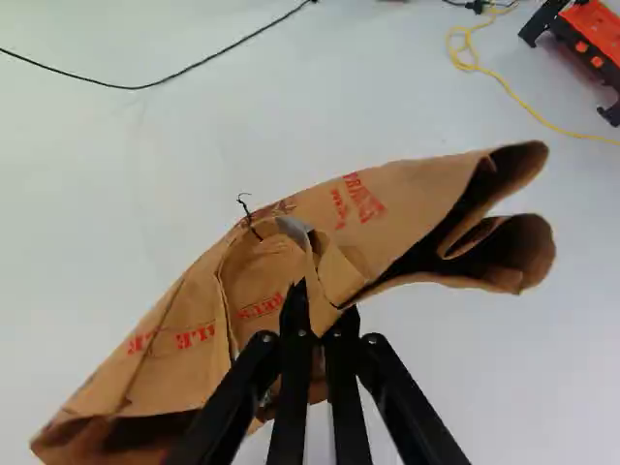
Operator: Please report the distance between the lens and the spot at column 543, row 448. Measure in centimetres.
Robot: Around 66.0 cm.
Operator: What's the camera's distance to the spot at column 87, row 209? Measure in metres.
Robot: Around 0.897 m.
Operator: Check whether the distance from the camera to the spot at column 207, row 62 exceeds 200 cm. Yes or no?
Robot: No.
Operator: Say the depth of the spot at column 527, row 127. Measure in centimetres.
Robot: Around 100.7 cm.
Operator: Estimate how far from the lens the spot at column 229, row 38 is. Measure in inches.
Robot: Around 46.1 in.
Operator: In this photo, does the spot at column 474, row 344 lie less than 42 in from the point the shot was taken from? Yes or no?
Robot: Yes.
